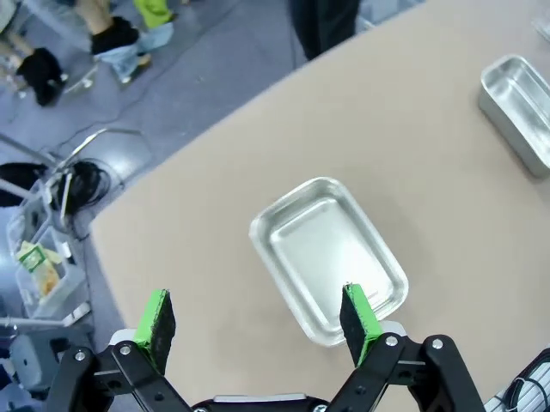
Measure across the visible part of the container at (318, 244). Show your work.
True span: about 14.2 cm
Edges: (280, 291), (375, 230)
Apparent span = sqrt((375 - 280)^2 + (291 - 230)^2) = 113 px
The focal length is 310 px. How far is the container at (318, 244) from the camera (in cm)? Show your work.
Distance = focal length * true span / apparent span = 310 * 14.2 / 113 = 39.0 cm
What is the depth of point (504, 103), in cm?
37.5
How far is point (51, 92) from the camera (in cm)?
202.9
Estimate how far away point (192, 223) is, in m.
0.465
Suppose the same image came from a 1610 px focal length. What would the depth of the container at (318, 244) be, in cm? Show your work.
Distance = focal length * true span / apparent span = 1610 * 14.2 / 113 = 202.3 cm
